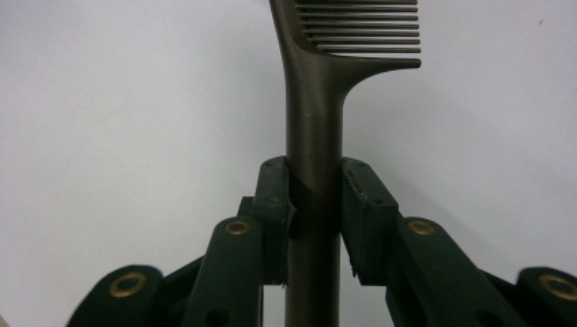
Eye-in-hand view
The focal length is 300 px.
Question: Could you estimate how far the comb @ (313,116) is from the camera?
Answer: 7.6cm

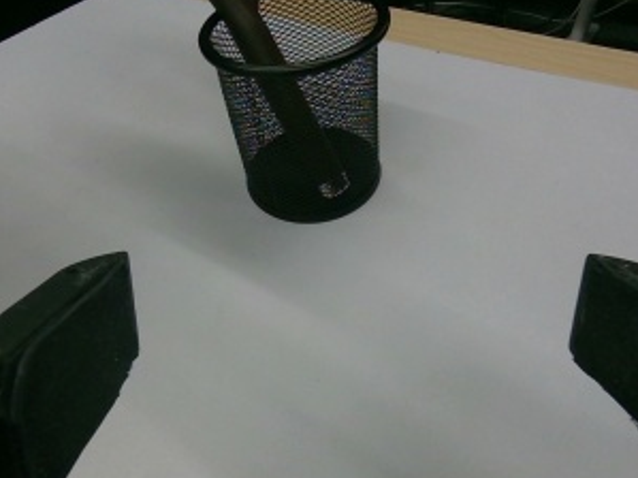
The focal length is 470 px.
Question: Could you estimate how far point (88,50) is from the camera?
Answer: 43.1cm

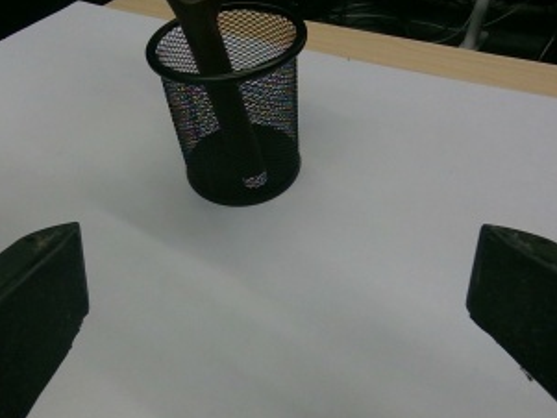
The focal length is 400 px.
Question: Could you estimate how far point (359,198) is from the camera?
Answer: 26.8cm

